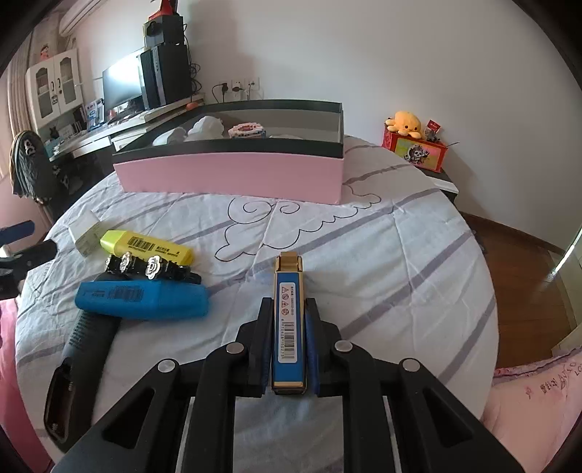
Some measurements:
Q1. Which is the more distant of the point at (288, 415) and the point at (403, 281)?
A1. the point at (403, 281)

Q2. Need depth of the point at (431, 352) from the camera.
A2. 10 cm

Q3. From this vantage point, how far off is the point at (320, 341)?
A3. 8 cm

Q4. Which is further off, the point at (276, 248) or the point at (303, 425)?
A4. the point at (276, 248)

